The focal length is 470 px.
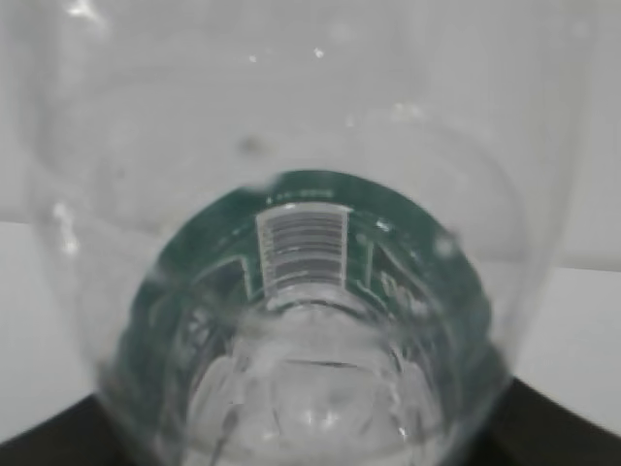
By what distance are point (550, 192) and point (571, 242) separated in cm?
5.6

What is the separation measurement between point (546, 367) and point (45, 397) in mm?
331

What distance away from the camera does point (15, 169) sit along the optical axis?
46.7 cm

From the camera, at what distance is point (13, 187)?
0.479m

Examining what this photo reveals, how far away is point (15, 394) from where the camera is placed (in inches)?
11.99

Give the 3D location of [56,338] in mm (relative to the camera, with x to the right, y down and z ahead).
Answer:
(-185, 89, 348)

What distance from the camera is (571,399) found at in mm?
307

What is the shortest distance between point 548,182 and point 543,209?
0.084 ft

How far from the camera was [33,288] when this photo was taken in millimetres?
395

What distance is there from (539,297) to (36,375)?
1.251 feet

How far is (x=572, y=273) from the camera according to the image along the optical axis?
425 millimetres

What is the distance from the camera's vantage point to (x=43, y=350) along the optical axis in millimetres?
337

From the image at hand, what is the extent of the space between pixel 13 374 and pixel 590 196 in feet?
1.530

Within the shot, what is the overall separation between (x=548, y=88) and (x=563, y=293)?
169 mm

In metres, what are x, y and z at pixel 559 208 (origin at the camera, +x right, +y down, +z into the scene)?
(0.219, -0.006, 0.426)

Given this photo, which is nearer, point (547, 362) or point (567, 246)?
point (547, 362)

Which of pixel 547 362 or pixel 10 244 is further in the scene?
pixel 10 244

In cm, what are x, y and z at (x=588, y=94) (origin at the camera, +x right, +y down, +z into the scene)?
(21.6, -9.4, 37.6)

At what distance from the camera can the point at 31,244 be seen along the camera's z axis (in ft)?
1.476

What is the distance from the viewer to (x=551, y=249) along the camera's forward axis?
44.0 centimetres
